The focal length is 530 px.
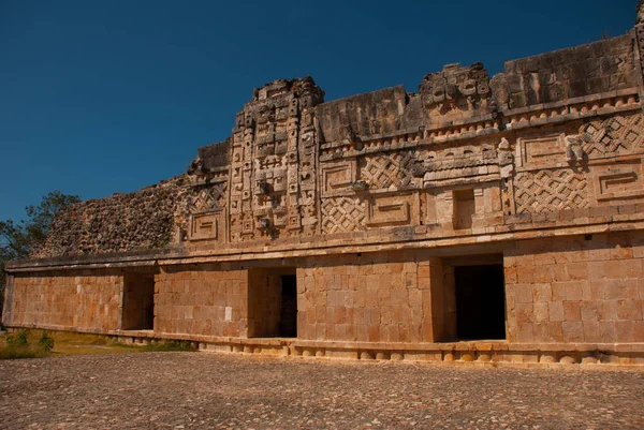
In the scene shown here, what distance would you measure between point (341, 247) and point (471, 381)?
348cm

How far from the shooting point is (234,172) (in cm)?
1127

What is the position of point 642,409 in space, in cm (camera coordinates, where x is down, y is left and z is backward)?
(170, -281, -467)

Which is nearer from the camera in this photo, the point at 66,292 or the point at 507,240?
the point at 507,240

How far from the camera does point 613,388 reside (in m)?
5.61

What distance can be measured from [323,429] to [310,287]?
5156mm

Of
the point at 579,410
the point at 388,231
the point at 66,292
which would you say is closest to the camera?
the point at 579,410

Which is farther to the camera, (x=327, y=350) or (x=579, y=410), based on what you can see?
(x=327, y=350)

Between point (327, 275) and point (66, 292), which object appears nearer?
point (327, 275)

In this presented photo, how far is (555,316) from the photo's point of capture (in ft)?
24.6

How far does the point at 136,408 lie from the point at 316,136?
619 cm

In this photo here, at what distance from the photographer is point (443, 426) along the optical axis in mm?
4414

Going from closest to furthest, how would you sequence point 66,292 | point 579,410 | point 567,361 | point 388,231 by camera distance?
point 579,410 < point 567,361 < point 388,231 < point 66,292

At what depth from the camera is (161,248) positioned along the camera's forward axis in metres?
12.2

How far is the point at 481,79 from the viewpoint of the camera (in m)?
8.67

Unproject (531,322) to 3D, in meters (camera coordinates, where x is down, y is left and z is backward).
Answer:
(1.54, -3.01, -7.64)

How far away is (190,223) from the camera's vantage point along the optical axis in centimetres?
1179

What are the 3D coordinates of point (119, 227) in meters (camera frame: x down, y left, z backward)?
(0.34, 5.41, -14.23)

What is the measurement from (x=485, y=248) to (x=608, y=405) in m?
3.54

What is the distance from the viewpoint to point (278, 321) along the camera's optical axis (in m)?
11.0

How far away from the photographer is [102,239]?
14.5 meters

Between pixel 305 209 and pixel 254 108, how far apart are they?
8.77ft

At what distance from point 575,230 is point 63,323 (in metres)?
12.4
